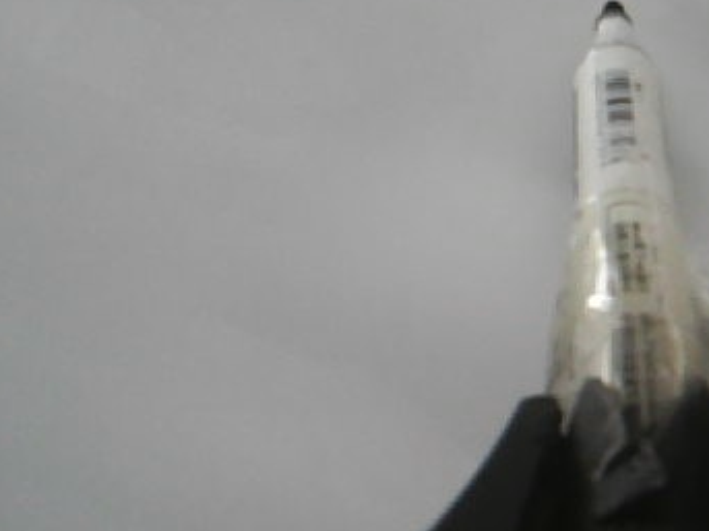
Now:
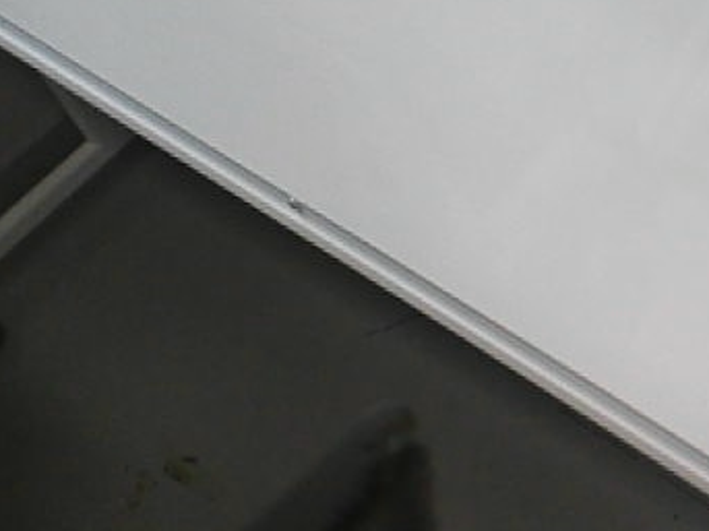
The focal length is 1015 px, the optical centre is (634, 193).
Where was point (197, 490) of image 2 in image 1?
out of view
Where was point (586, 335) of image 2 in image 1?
out of view
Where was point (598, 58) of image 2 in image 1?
out of view
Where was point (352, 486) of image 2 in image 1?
on the gripper
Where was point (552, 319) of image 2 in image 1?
out of view
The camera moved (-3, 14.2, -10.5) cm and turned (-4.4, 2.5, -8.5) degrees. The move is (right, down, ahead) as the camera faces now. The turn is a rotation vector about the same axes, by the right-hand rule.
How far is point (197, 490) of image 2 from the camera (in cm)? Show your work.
Match in image 1: out of view, so can't triangulate
Estimated depth ≈ 113.8 cm
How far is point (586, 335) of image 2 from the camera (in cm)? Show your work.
Match in image 1: out of view, so can't triangulate
Estimated depth ≈ 45.9 cm
